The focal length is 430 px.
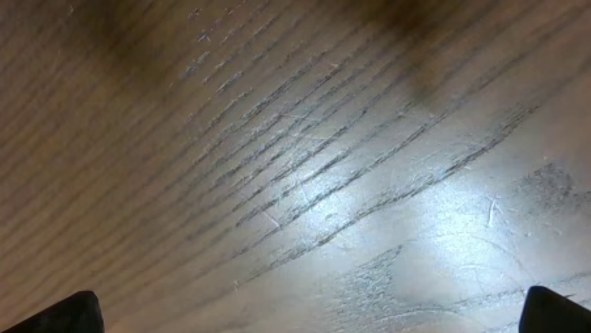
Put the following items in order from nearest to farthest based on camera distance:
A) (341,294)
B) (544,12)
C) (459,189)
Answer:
(544,12) < (459,189) < (341,294)

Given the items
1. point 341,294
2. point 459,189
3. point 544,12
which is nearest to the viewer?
point 544,12

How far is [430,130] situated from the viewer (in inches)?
5.08

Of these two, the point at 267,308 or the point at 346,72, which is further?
the point at 267,308

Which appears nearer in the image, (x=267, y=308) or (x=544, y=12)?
(x=544, y=12)

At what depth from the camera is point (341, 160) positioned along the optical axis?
0.137m

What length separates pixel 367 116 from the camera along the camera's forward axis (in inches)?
5.08

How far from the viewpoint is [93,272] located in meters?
0.169

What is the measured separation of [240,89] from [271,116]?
12 millimetres

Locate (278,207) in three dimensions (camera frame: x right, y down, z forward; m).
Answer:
(-0.006, 0.014, 0.147)

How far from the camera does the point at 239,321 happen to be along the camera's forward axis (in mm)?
174

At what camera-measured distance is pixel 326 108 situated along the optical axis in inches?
5.08

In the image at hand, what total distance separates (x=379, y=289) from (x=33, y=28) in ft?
0.469

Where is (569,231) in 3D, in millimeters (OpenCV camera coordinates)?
(93, 22, 141)

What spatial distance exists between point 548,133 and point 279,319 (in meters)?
0.119

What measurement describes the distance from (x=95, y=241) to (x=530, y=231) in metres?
0.157

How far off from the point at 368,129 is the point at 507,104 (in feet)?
0.135

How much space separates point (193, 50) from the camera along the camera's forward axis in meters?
0.125

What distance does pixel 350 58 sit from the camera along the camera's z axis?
0.122m

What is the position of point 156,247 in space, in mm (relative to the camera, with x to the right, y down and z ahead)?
(-52, 30, 160)

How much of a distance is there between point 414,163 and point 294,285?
0.066 m

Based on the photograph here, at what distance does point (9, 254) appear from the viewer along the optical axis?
16.8cm
